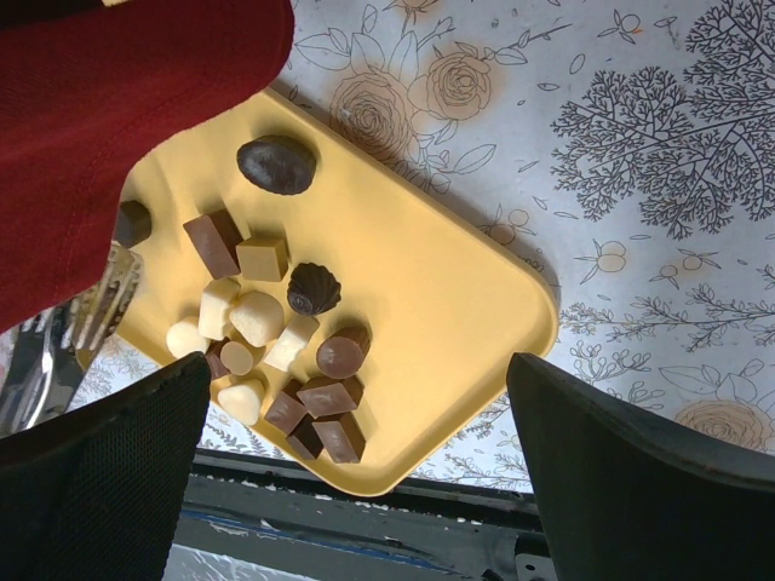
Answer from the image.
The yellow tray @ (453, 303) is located 123 mm from the end effector's fingertips.
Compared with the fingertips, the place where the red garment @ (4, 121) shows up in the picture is higher.
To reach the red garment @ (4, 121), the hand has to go left.
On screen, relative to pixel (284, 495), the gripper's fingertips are higher.
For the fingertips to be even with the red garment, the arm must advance 7 mm.
